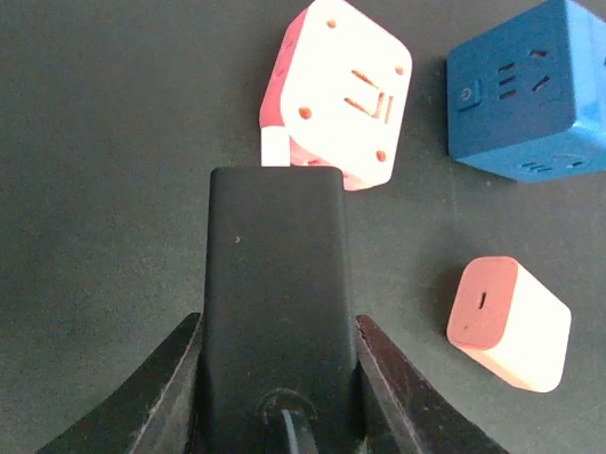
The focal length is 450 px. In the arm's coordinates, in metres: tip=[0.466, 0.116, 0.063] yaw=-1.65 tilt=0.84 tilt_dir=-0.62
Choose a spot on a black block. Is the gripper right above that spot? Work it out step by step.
Black block: pixel (276, 259)
Spot straight below the gripper: (280, 338)
Offset right in the picture ≈ -0.010 m
Offset up in the picture ≈ 0.015 m
Picture right, in the arm's axes = (cos(yaw), sin(yaw)) = (cos(-1.65), sin(-1.65)) = (-0.079, -0.997)
Picture up, in the arm's axes = (-sin(yaw), cos(yaw)) = (0.997, -0.079)
Move = offset right × picture right + offset up × picture up = -0.010 × (-0.079, -0.997) + 0.015 × (0.997, -0.079) = (0.016, 0.009) m
Target = tip + move = (0.466, 0.116) + (0.016, 0.009) = (0.482, 0.125) m
Distance to move = √(0.016² + 0.009²) = 0.018 m
Lined up (within 0.02 m)? 0.018 < 0.02, so yes
